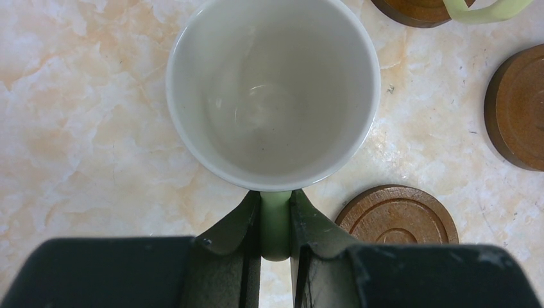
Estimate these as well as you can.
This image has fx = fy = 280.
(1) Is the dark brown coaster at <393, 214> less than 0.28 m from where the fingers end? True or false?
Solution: true
